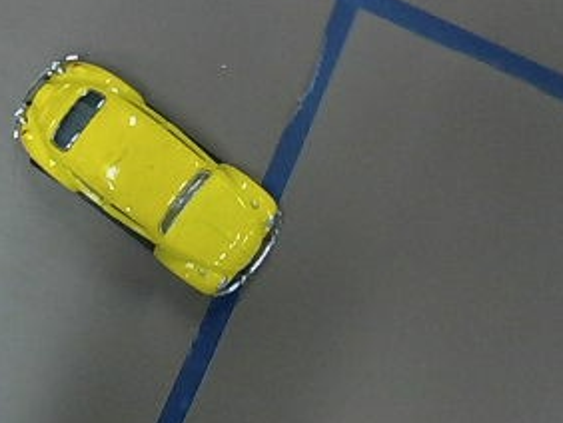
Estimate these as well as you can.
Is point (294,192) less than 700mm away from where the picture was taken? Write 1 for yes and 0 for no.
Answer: 1
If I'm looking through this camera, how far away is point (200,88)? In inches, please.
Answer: 14.4in.
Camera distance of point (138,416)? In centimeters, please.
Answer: 36.6cm.
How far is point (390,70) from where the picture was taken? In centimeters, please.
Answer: 38.1cm.
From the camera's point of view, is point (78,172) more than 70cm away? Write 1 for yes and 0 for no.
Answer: 0
